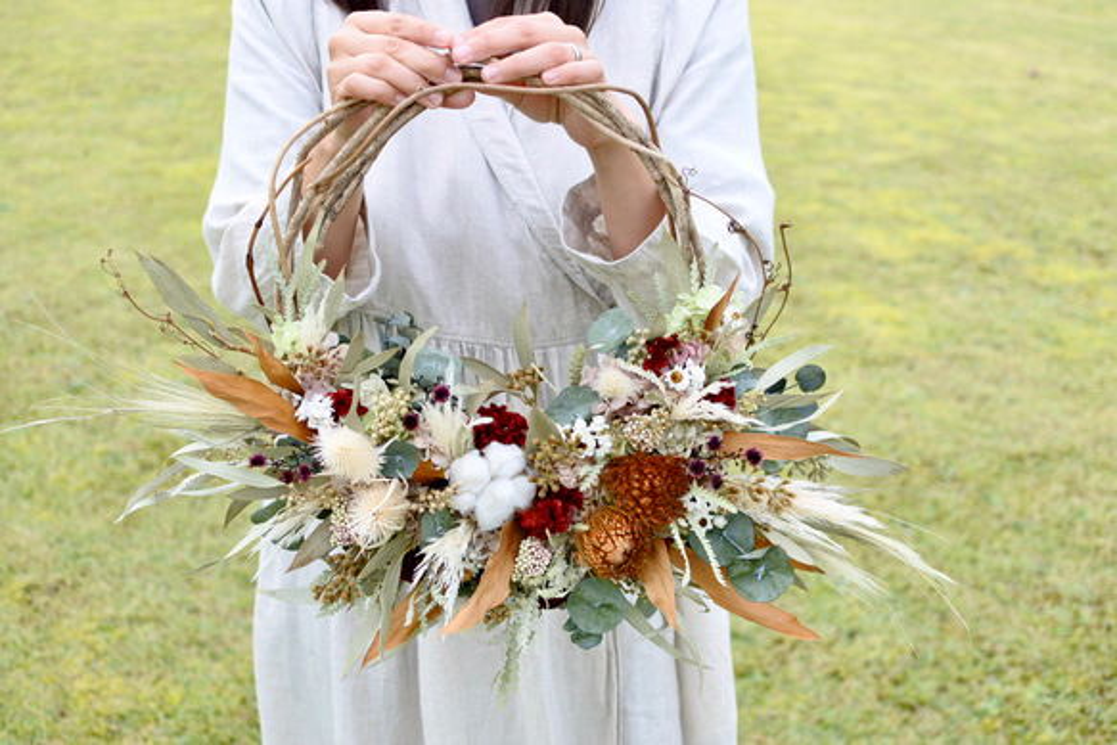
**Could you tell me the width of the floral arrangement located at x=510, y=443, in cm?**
50.9 centimetres.

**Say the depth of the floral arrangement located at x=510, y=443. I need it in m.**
0.927 metres.

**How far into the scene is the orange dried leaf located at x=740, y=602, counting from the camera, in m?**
0.923 metres.

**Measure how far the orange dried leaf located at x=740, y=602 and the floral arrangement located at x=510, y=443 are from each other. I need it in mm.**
172 millimetres.

